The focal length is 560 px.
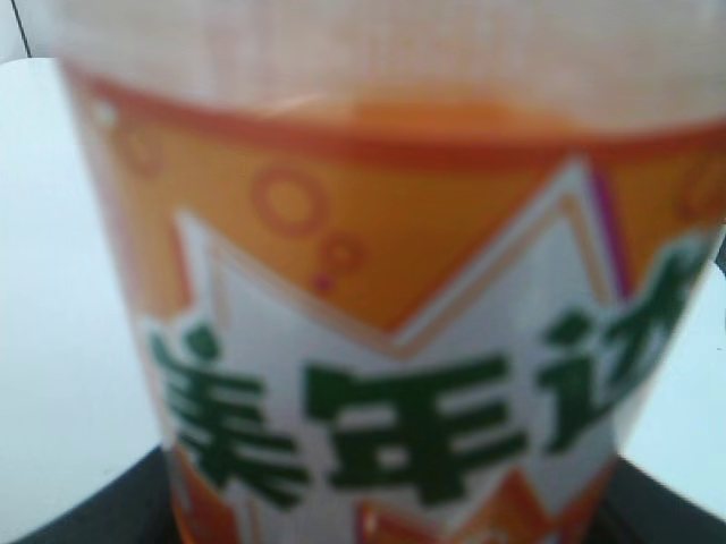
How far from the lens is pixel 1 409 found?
7.45 inches

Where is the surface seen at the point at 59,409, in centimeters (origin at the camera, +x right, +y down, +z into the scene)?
(-10.0, 5.1, 18.5)

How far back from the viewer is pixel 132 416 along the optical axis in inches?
7.19

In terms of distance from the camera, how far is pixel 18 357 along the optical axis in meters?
0.207

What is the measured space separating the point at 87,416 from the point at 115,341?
0.034m

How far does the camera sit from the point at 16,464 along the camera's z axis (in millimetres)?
172

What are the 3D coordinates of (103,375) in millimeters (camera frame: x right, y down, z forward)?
(-90, 43, 196)

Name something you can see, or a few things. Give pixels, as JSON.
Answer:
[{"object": "blurred label", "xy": [397, 375]}]

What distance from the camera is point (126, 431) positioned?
0.178m

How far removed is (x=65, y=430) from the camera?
0.586 feet

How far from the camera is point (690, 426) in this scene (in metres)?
0.192

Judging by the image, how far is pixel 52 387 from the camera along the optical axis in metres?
0.193
